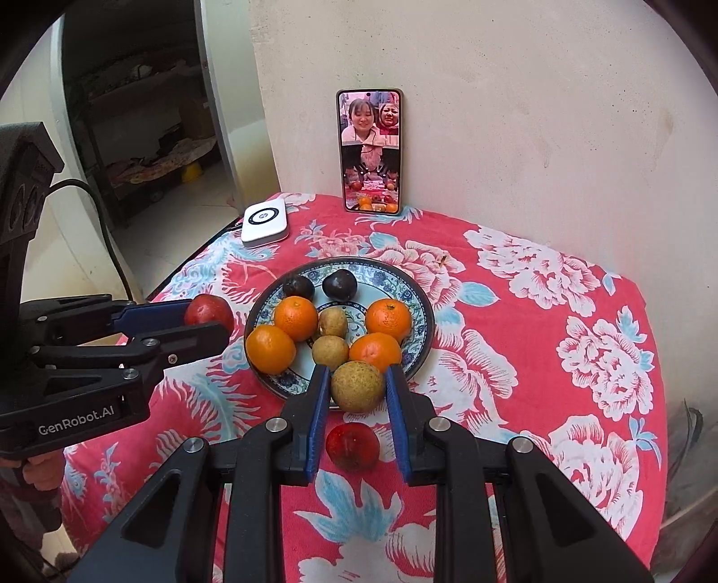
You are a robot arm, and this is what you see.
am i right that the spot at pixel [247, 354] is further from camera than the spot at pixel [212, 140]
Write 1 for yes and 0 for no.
0
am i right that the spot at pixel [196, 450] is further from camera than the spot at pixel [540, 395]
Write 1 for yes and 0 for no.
0
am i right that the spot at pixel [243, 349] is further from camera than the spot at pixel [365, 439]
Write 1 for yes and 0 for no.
1
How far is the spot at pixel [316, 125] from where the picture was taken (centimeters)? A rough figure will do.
About 31 cm.
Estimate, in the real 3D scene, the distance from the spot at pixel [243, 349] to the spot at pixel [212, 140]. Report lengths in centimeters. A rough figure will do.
About 308 cm.
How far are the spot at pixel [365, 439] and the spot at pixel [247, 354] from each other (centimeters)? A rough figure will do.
About 11 cm.
